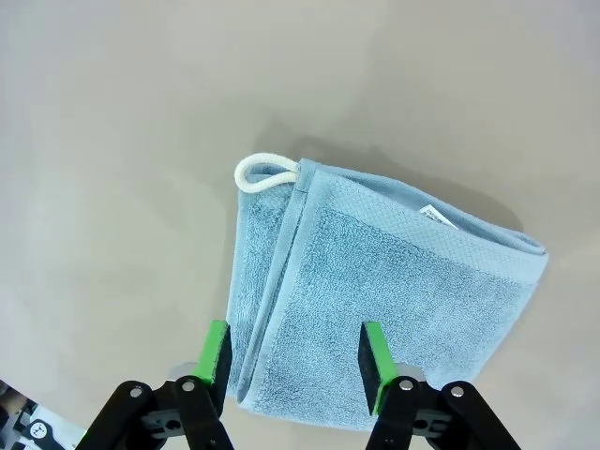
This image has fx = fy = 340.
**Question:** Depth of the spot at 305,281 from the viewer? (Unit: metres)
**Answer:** 0.180 metres.

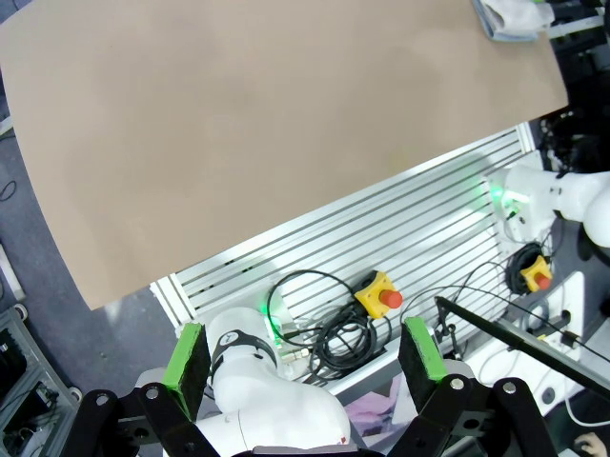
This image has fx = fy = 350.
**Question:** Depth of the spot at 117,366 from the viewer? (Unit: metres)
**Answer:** 1.411 metres.

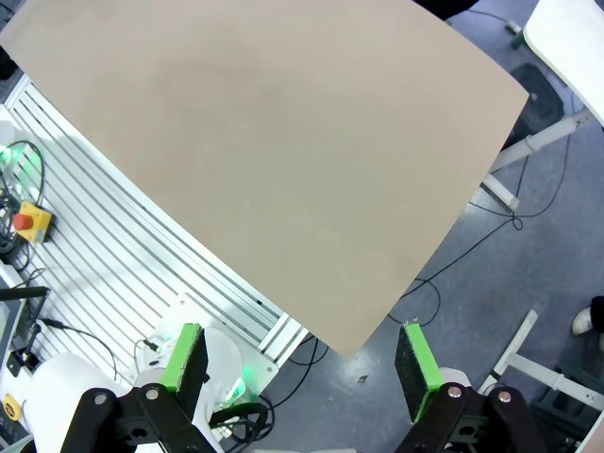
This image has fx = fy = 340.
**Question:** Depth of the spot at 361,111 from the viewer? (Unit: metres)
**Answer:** 0.520 metres.

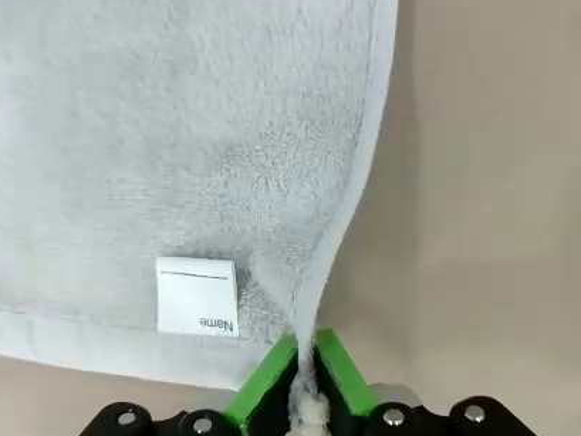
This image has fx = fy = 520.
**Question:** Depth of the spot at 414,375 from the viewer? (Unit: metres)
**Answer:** 0.194 metres.

